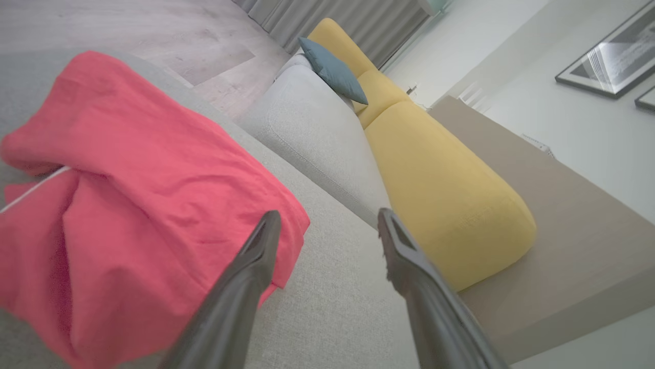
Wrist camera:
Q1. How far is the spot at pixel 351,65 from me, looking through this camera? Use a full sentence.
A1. The distance between the lens and the spot at pixel 351,65 is 2621 mm.

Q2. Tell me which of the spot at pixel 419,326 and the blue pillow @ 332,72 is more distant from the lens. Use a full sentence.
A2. Comparing the spot at pixel 419,326 with the blue pillow @ 332,72, the object at greater depth is the blue pillow @ 332,72.

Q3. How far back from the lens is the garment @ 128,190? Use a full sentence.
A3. The garment @ 128,190 lies at roughly 126 mm from the camera.

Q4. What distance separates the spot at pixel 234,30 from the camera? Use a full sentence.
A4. The distance between the lens and the spot at pixel 234,30 is 2164 mm.

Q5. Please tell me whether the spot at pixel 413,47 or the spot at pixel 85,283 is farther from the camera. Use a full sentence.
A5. Of the spot at pixel 413,47 and the spot at pixel 85,283, the one farther from the camera is the spot at pixel 413,47.

